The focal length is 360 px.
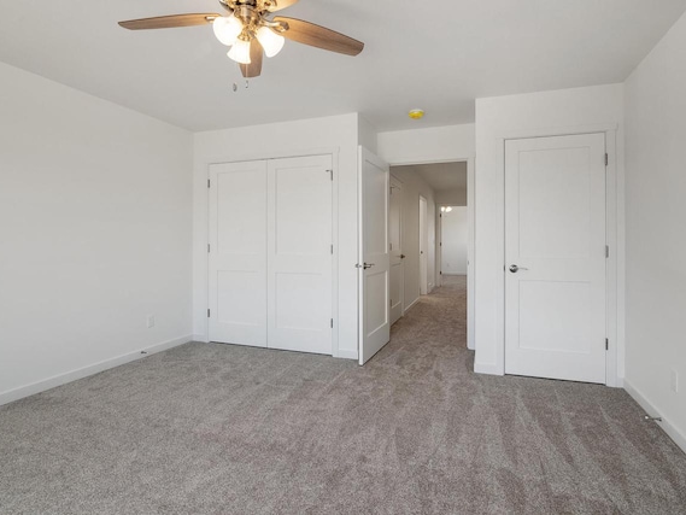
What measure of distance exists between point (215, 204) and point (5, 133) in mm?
1776

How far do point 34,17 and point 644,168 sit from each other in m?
3.83

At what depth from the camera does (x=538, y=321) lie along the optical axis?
2.92 m

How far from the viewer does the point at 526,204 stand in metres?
2.92

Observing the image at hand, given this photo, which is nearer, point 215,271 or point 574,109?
point 574,109

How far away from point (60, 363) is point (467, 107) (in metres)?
4.04

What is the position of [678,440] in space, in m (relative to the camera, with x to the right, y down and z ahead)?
(1.83, 1.00, 1.91)

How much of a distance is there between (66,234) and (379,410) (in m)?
2.80

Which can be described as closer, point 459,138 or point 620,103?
point 620,103

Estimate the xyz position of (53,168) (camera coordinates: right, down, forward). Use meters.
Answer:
(-2.25, -0.69, 2.84)

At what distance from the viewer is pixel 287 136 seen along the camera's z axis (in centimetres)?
372

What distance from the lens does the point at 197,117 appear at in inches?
142

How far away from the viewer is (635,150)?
2.47 metres

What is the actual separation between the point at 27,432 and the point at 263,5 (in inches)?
106

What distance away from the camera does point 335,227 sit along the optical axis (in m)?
3.56

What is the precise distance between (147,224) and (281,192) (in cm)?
137

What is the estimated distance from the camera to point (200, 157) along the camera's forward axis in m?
4.10

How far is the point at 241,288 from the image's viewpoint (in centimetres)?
397

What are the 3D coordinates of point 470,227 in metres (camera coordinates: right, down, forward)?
(1.39, -0.33, 3.83)

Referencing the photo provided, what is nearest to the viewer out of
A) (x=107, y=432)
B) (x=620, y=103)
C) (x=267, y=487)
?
(x=267, y=487)

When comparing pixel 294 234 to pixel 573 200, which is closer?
pixel 573 200

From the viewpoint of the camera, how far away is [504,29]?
6.78 ft

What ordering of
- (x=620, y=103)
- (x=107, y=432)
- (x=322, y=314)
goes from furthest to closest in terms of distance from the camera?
(x=322, y=314), (x=620, y=103), (x=107, y=432)
